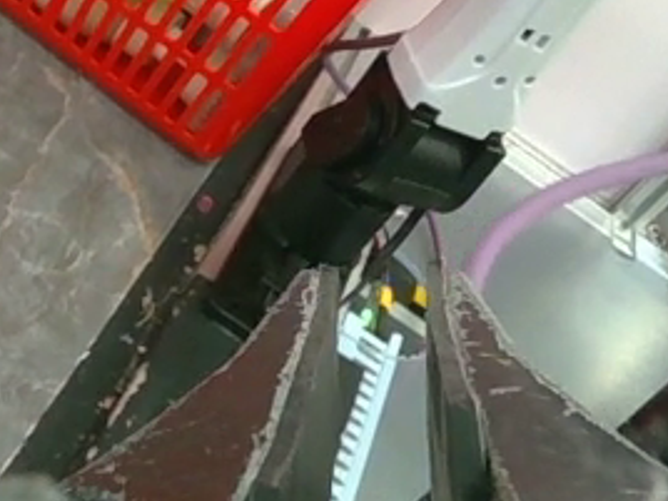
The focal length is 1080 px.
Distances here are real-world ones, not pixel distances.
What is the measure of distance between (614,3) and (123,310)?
1.635 feet

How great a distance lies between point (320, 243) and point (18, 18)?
9.21 inches

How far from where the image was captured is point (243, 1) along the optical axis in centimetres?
58.7

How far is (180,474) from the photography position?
8.1 cm

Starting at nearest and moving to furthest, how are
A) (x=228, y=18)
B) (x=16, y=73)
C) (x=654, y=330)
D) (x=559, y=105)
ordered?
(x=228, y=18) < (x=16, y=73) < (x=654, y=330) < (x=559, y=105)

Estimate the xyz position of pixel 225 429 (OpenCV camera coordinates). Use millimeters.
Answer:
(-9, 15, 91)

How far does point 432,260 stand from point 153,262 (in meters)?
0.215

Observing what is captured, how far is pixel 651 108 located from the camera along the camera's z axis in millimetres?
897

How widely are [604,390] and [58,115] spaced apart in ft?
1.358

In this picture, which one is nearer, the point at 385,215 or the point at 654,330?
the point at 385,215

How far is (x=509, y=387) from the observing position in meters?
0.100

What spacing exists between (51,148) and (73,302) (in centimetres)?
10.8

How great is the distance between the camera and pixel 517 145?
92.5 centimetres

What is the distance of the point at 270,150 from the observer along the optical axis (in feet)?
2.309

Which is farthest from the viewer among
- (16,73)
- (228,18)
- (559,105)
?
(559,105)

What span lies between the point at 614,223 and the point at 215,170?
40.1cm

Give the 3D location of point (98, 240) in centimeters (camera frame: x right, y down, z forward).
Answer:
(-12.6, -0.6, 58.7)

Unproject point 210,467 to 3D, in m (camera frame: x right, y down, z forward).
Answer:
(-0.009, 0.016, 0.083)

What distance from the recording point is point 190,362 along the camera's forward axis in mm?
569

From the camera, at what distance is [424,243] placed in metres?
0.762

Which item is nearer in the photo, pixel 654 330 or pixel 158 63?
pixel 158 63

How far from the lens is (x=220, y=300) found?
0.605m
